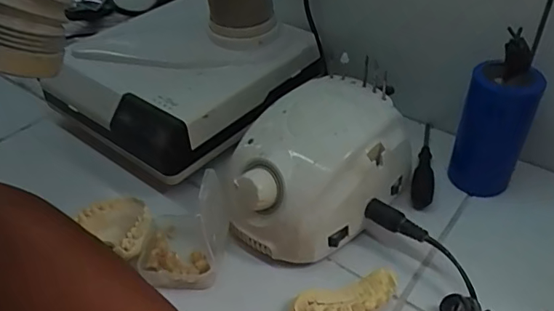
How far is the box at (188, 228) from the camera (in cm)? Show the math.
Endpoints: (212, 168), (164, 288)
Real size ≈ 8.9 cm
Apparent size = √((212 - 164)² + (288 - 168)²) = 129 px
Focal length ≈ 480 px
Depth = focal length · real size / apparent size = 480 · 8.9 / 129 = 33.1 cm
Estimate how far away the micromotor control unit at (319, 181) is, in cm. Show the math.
Endpoints: (319, 77), (319, 260)
Real size ≈ 13.8 cm
Apparent size = 260 - 77 = 183 px
Depth = focal length · real size / apparent size = 480 · 13.8 / 183 = 36.2 cm
